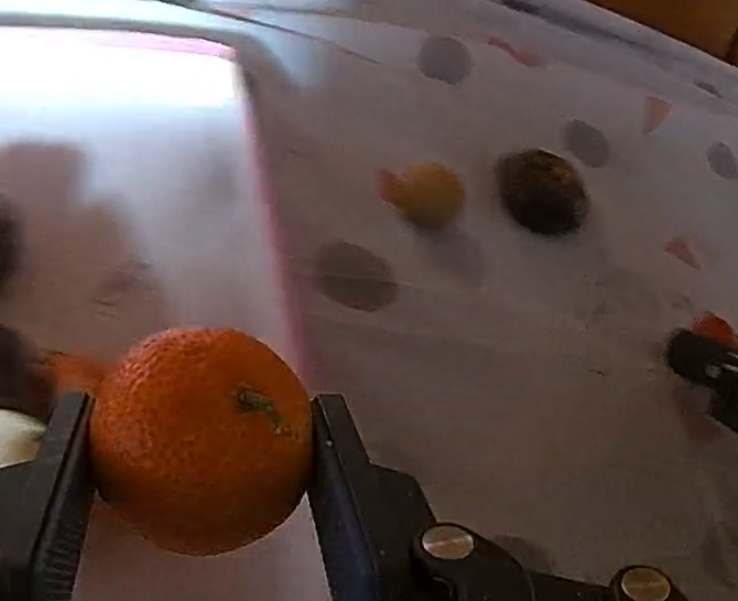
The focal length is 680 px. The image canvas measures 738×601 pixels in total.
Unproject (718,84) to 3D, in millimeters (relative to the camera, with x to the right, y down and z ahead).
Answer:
(336, -182, 546)

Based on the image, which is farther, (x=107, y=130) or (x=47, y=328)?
(x=107, y=130)

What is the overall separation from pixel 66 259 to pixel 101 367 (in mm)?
57

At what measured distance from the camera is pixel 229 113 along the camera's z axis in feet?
0.869

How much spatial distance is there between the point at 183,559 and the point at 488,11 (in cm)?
42.3

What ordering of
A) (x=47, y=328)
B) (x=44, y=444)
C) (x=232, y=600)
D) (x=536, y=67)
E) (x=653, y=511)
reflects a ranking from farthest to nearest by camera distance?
1. (x=536, y=67)
2. (x=653, y=511)
3. (x=47, y=328)
4. (x=232, y=600)
5. (x=44, y=444)

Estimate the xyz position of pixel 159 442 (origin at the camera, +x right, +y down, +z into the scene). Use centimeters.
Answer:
(-3.0, 2.1, 9.5)

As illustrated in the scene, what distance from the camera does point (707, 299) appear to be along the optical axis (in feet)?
1.112

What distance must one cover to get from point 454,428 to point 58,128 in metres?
0.188

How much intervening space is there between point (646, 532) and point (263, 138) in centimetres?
22.0

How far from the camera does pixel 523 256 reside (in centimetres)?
29.8

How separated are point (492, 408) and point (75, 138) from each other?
0.187 m

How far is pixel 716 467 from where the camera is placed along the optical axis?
0.841 feet

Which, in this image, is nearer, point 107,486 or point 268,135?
point 107,486

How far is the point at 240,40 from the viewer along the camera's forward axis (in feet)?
1.030

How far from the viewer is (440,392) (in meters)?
0.227

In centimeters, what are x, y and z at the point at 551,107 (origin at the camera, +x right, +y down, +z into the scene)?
(11.4, -11.1, 38.8)

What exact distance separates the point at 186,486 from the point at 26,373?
7.8cm

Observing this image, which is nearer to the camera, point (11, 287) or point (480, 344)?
point (11, 287)

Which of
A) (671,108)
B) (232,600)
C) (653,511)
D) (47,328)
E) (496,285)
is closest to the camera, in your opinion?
(232,600)

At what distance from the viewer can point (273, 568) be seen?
16.6 cm

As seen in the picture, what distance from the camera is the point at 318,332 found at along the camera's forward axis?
22.4cm

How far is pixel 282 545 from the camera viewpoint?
17.0 cm
